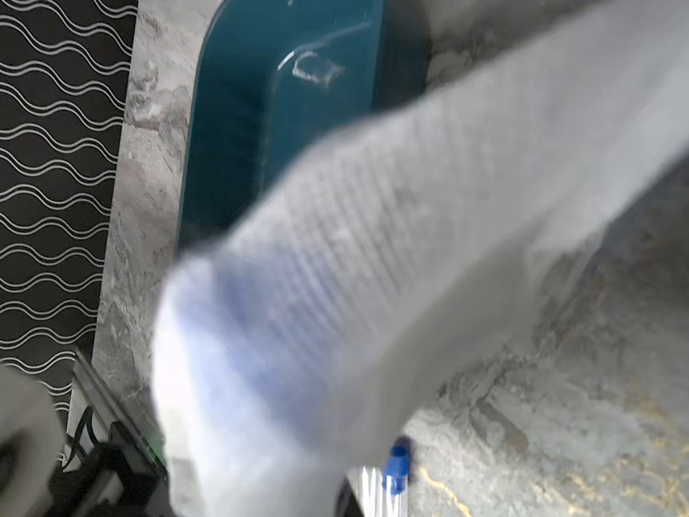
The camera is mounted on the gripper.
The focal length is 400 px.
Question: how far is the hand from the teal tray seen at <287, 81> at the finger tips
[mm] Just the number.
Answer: 276

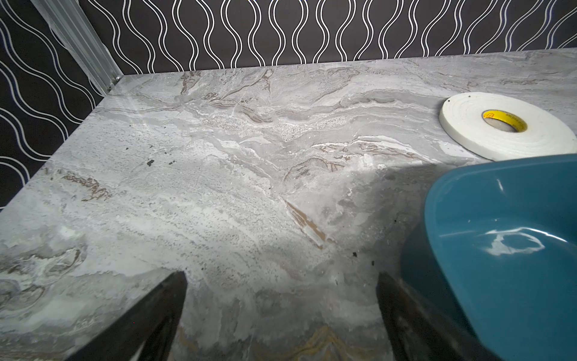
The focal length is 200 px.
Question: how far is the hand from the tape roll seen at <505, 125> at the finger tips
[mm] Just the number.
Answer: 327

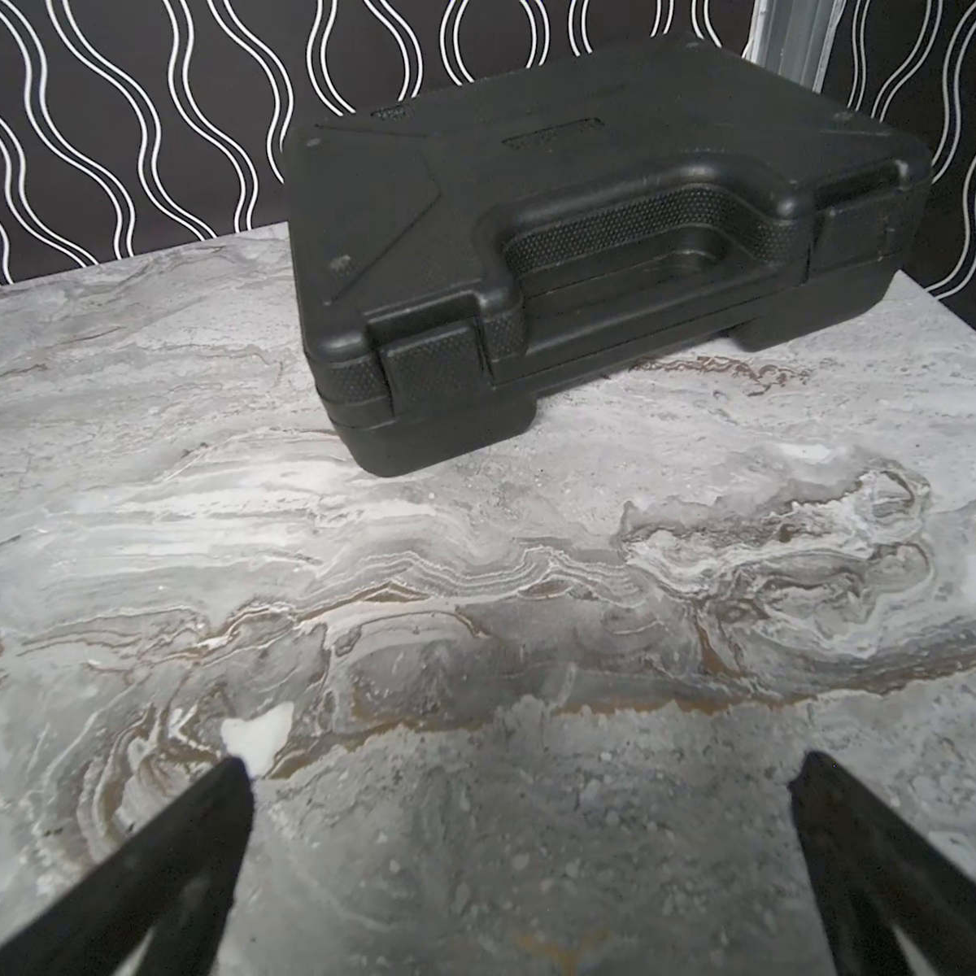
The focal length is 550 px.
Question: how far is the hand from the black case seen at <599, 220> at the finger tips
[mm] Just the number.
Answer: 188

